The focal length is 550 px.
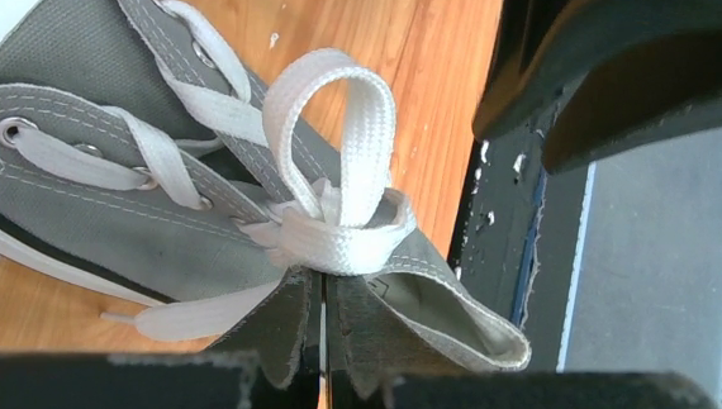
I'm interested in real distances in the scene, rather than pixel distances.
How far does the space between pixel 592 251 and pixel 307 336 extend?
1.192 ft

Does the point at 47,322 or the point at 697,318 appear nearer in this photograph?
the point at 47,322

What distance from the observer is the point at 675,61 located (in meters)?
0.156

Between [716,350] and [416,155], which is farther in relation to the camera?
[716,350]

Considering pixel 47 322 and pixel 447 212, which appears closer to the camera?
pixel 47 322

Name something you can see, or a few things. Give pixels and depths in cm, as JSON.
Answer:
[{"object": "shoe", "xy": [86, 146], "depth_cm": 13.2}]

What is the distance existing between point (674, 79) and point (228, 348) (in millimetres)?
142

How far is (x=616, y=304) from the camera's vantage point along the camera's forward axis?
430 millimetres

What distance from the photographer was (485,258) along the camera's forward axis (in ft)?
1.058

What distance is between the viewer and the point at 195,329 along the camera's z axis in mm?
161

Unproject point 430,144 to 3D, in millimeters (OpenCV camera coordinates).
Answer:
(36, -31, 289)

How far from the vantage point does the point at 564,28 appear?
13.0 centimetres

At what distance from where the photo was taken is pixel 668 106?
15.4 centimetres

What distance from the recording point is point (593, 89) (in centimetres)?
19.0

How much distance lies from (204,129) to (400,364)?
97mm

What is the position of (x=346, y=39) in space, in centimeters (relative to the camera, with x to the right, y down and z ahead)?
(-0.7, -7.6, 24.9)

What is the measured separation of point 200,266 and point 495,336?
0.355 feet

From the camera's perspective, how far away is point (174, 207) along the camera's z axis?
5.91 inches
